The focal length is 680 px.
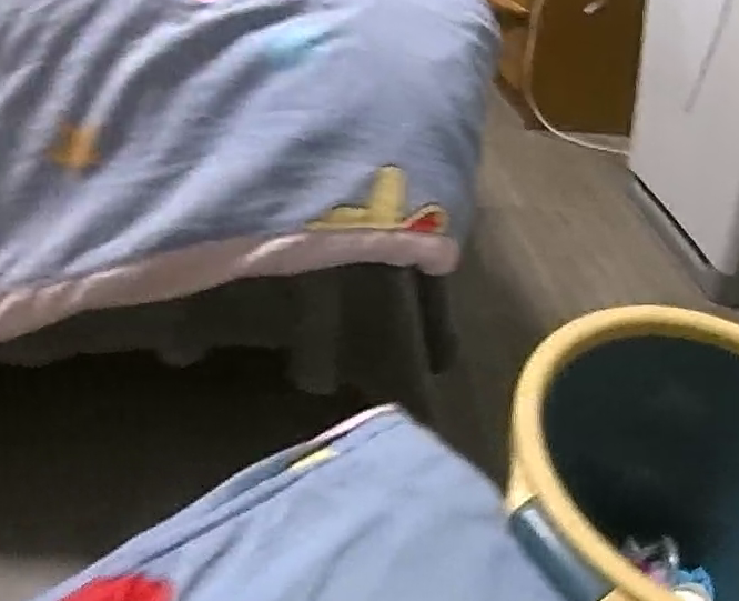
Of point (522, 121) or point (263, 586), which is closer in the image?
point (263, 586)

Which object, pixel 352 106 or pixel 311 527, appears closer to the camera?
pixel 311 527

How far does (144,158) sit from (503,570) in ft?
1.16

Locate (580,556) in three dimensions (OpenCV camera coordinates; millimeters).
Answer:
(105, 118, 303)

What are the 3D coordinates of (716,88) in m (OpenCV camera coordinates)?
(0.508, -0.328, 0.879)

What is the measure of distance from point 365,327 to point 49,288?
0.26m

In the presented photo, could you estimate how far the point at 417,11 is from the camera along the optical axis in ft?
1.42

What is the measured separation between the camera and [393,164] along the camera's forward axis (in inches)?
15.75

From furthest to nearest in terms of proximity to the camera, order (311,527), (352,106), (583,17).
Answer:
(583,17) > (352,106) > (311,527)

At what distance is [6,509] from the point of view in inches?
24.56

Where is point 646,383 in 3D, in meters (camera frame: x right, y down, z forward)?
(0.207, 0.053, 0.477)

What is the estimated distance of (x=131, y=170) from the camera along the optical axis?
1.508 ft

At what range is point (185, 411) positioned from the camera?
745 millimetres

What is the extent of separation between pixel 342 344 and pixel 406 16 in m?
0.28

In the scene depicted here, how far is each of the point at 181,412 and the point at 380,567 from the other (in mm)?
474

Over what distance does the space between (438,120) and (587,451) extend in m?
0.27

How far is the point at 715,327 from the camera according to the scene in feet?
1.49

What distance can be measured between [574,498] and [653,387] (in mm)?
114

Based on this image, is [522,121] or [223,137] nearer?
[223,137]

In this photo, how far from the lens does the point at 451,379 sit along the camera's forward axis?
801mm

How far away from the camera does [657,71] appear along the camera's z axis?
104.9 centimetres

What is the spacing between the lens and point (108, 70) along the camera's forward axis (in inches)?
17.98

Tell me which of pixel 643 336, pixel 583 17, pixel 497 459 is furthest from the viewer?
pixel 583 17
